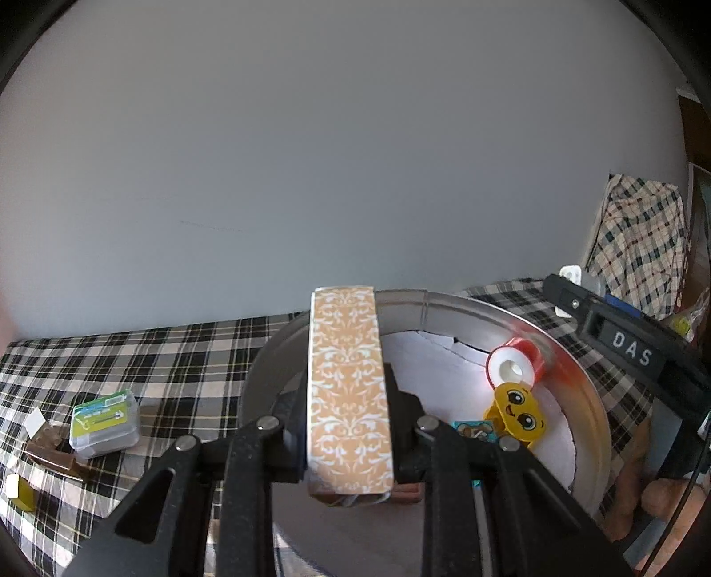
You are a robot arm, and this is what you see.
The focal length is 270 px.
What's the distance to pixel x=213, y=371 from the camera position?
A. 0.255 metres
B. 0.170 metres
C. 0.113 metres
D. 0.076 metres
A.
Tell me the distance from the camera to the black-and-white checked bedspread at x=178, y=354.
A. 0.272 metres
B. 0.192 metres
A.
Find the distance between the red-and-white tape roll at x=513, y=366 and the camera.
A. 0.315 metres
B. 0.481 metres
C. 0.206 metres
C.
